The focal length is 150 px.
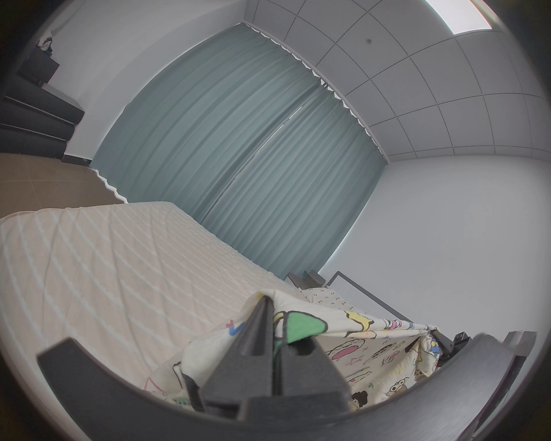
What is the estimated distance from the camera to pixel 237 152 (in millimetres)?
1497

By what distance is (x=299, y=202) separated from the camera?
1796 millimetres

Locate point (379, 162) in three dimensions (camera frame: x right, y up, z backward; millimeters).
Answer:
(1792, 983, -2100)

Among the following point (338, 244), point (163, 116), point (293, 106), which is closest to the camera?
point (163, 116)

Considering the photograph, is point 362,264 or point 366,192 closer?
point 362,264

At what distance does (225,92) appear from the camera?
1.330 m

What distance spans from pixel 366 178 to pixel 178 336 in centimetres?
263.6

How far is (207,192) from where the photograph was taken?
1.480m

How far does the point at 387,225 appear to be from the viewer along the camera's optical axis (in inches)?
61.70

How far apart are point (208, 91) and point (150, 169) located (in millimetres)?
1095

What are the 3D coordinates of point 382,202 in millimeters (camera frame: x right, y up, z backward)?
(1555, 245, -1830)

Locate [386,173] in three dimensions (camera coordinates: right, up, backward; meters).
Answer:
(1.888, 0.773, -2.060)

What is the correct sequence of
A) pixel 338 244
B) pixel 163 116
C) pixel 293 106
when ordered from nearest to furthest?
1. pixel 163 116
2. pixel 293 106
3. pixel 338 244

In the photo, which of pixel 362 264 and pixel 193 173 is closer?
pixel 193 173

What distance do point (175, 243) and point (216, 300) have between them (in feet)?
1.294

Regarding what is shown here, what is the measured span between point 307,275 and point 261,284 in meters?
1.160

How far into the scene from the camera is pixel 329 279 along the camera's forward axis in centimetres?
179.3

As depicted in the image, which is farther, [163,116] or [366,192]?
[366,192]

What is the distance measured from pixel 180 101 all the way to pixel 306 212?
79.06 inches

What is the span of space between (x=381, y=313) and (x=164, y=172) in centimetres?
252.1

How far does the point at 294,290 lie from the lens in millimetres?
1456

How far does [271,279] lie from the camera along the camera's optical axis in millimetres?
1321

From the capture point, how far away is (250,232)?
5.510 ft
